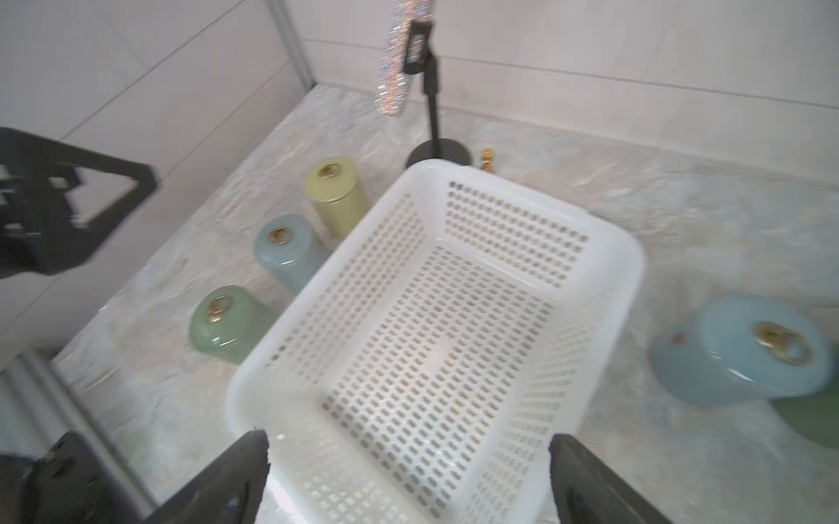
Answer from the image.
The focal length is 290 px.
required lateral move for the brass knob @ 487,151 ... right
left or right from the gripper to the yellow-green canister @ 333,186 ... left
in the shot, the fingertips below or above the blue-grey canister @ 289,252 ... below
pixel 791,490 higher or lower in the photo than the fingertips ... lower
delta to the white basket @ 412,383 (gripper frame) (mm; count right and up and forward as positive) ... +3, -179, +199
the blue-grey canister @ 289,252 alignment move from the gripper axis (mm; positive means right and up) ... -148, -51
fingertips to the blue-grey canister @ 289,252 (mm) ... 313
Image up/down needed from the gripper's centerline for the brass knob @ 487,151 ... up
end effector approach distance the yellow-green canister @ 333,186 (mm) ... 348
